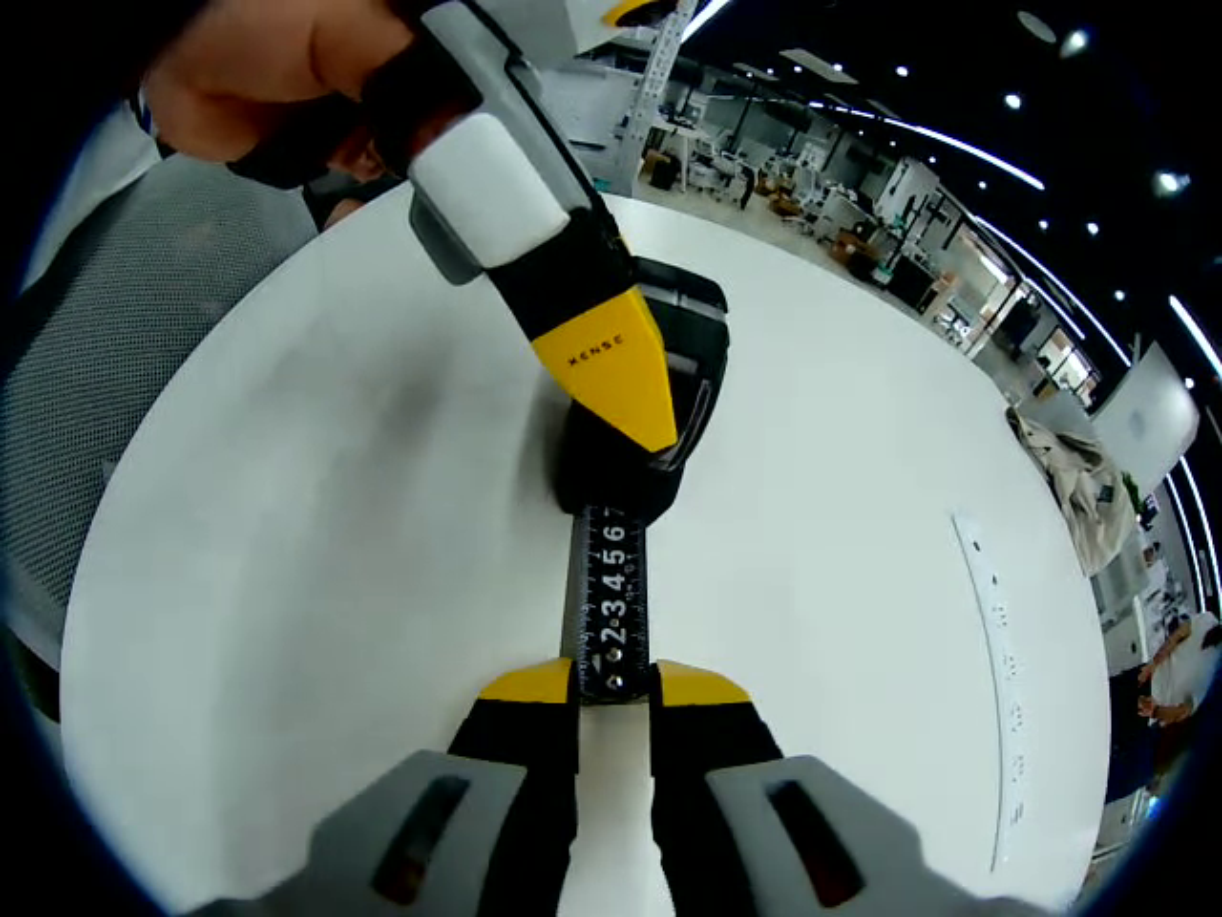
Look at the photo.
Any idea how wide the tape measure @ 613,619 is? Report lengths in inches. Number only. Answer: 0.8
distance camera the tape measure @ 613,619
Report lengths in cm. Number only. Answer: 11.9
